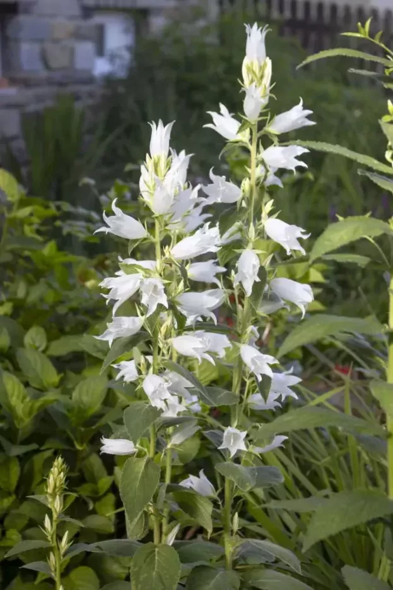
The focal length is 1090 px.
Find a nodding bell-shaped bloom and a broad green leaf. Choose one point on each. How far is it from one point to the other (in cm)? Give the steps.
Nodding bell-shaped bloom: pixel (122, 225), depth ≈ 102.6 cm
Broad green leaf: pixel (316, 421), depth ≈ 114.4 cm
Gap across the image ≈ 27.9 cm
Depth gap = 114.4 - 102.6 = 11.8 cm
Total distance = √(gap across the image² + depth gap²) = √(27.9² + 11.8²) = 30.3 cm
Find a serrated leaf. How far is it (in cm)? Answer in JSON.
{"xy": [327, 328], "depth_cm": 116.9}
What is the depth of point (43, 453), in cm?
139.7
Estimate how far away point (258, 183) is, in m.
1.102
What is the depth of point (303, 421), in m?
1.146
